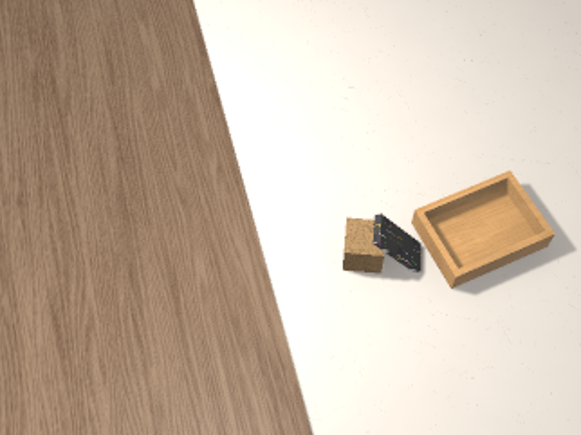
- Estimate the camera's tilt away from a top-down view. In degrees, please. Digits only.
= 28
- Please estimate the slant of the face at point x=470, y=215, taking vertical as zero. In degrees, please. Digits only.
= 89
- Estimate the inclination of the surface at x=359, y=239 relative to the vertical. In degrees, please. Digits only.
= 90
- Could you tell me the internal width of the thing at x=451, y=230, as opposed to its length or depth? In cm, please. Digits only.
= 9.2
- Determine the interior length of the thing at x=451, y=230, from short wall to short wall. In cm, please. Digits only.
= 13.4
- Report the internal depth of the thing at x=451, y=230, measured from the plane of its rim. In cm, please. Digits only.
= 3.0
